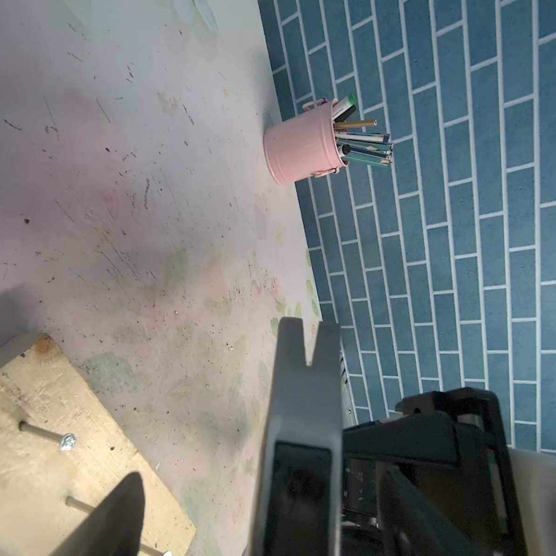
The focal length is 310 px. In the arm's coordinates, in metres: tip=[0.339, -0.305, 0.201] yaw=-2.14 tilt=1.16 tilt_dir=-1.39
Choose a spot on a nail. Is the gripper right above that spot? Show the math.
Nail: at (45, 432)
Spot straight below the gripper: (34, 430)
Offset right in the image: about 0.006 m
Offset up in the image: about -0.002 m
Image right, in the arm's axes = (cos(yaw), sin(yaw)) = (cos(-2.14), sin(-2.14)) = (-0.539, -0.842)
Image up, in the arm's axes = (-sin(yaw), cos(yaw)) = (0.842, -0.539)
Move = offset right * image right + offset up * image up = 0.006 * (-0.539, -0.842) + (-0.002) * (0.842, -0.539) = (-0.005, -0.004) m
Target = tip + move = (0.339, -0.305) + (-0.005, -0.004) = (0.334, -0.309) m
Length of the move = sqrt((-0.005)^2 + (-0.004)^2) = 0.006 m
Lined up (within 0.02 m)? 0.006 < 0.02, so yes
